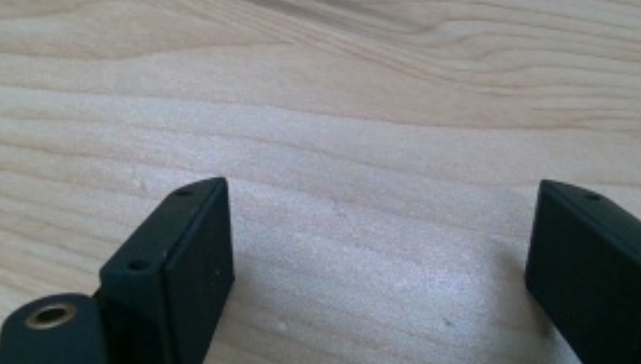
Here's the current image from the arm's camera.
**Question:** Depth reading at the point at (310, 321)?
Options: 10.2 centimeters | 29.2 centimeters | 17.2 centimeters
**Answer:** 10.2 centimeters

**Question:** Work out how far the point at (310, 321) is from the point at (289, 270). (Unit: centimetres)
**Answer:** 1.2 centimeters

**Question:** Work out how far the point at (204, 38) is from the point at (374, 206).
Options: 14.0 centimeters | 28.1 centimeters | 3.5 centimeters | 7.0 centimeters
**Answer:** 7.0 centimeters

**Question:** The point at (337, 358) to the point at (593, 61), how far?
Options: 6.4 centimeters | 10.6 centimeters
**Answer:** 10.6 centimeters

**Question:** farther from camera: the point at (289, 270) or the point at (593, 61)?
Options: the point at (289, 270) | the point at (593, 61)
**Answer:** the point at (593, 61)

**Question:** Estimate how far from the lens the point at (204, 38) is.
Options: 21.2 centimeters | 14.2 centimeters
**Answer:** 14.2 centimeters

**Question:** From the viewpoint of this shot, is the point at (314, 279) under 20 centimeters away?
Options: Yes | No
**Answer:** Yes

**Question:** Tell me how far into the scene the point at (337, 358) sits, measured from the camera.
Options: 4.7 centimeters | 9.8 centimeters
**Answer:** 9.8 centimeters

